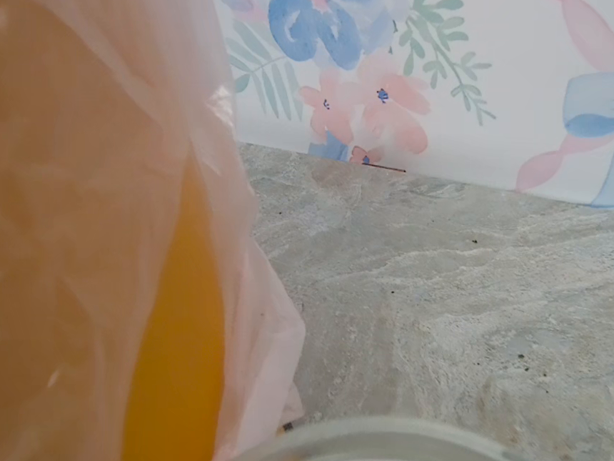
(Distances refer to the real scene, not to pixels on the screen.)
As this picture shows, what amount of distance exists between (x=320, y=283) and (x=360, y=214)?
9.0cm

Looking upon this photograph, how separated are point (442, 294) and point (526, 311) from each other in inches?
2.33

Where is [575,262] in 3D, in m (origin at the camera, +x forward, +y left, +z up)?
(0.331, -0.202, -0.022)

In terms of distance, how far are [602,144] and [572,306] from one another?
16.2 centimetres

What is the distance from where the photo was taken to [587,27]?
0.351 meters

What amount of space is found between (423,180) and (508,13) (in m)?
0.150

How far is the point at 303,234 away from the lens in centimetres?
41.8

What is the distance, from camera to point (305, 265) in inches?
15.14

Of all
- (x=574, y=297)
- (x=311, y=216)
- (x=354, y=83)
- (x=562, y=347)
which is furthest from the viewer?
(x=354, y=83)

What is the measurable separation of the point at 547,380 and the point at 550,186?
22.3cm

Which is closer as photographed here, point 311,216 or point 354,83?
point 311,216

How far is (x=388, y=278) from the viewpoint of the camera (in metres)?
0.355

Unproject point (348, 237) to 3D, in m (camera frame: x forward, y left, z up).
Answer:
(0.402, -0.037, -0.007)

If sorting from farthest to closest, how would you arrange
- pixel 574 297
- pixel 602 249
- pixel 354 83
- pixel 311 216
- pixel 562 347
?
pixel 354 83 → pixel 311 216 → pixel 602 249 → pixel 574 297 → pixel 562 347

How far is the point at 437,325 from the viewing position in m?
0.308

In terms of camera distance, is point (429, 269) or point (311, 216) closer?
point (429, 269)

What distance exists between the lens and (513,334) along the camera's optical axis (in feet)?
0.951

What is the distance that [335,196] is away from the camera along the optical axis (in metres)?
0.457

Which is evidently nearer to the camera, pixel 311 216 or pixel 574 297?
pixel 574 297

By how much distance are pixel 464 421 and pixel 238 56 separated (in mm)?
443

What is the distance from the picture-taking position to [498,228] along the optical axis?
0.380 m

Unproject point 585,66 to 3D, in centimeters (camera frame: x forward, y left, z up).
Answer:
(36.3, -22.4, 12.4)

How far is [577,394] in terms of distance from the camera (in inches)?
9.71
